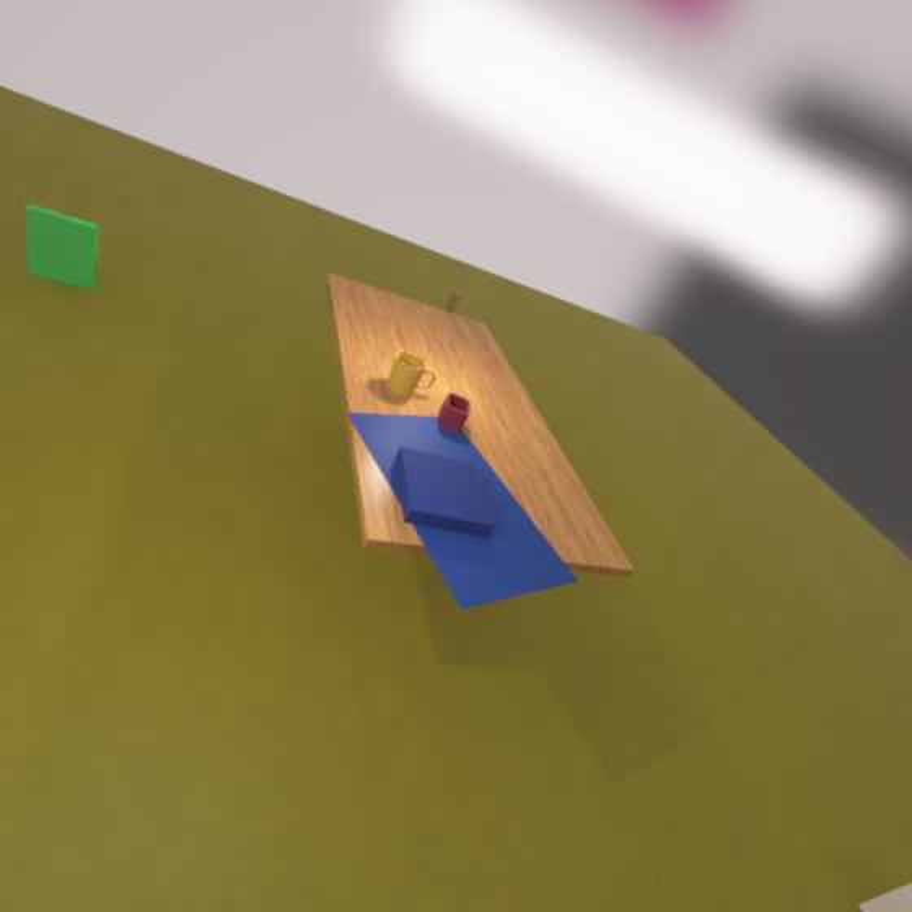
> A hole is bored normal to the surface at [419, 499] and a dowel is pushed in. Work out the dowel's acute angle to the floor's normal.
Around 0 degrees.
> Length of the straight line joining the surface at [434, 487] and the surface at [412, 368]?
Around 41.7 centimeters.
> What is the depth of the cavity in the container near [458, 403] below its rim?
Around 5.4 centimeters.
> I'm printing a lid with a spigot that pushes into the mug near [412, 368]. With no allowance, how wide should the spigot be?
Around 8.6 centimeters.
